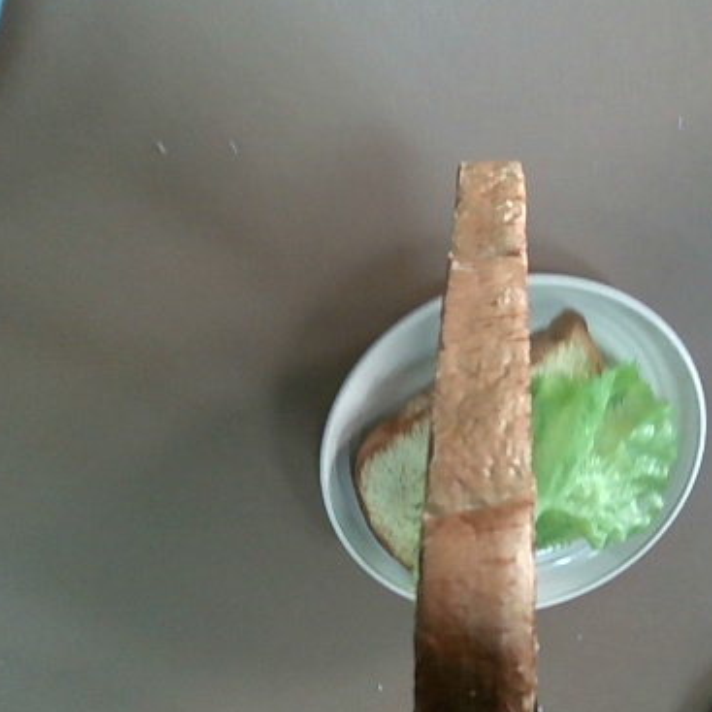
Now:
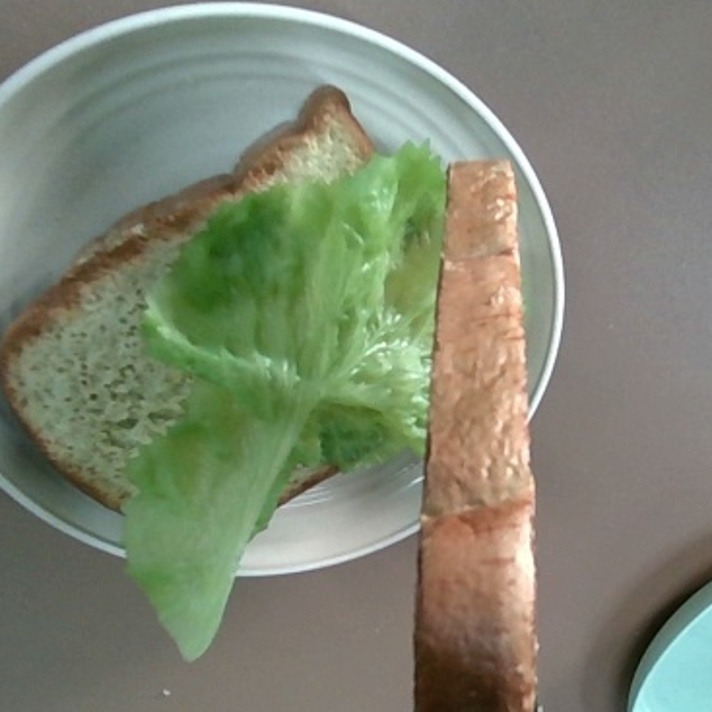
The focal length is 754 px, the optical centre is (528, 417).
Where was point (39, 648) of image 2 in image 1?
[312, 643]
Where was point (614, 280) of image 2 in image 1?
out of view
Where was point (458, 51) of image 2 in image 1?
[656, 289]
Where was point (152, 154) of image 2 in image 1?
hidden
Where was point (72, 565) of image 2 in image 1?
[347, 589]
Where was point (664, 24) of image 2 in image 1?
out of view
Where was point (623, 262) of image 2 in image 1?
out of view
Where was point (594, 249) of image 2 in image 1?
out of view
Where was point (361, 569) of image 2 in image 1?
hidden
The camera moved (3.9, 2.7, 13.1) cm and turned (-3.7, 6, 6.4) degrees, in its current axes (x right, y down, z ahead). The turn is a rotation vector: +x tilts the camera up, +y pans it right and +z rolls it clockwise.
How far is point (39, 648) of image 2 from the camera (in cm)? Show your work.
In image 1: (312, 643)
Lens distortion: small
Corrected for the turn = (312, 643) rotated by (3.7, -6, -6.4) degrees = (253, 625)
Shift in x = 253 - 39 = 214 px
Pixels from centre = 253 - 528 = -275 px
Depth = (focal length * move right - pixels from centre * move ahead) / shift = (754 * 3.9 - (-275) * 13.1) / 214 = (2940.6 - (-3602.5)) / 214 = 6543.1 / 214 = 30.6 cm
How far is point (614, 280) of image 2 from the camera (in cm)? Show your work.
In image 1: out of view, so can't triangulate
Depth: about 31.2 cm
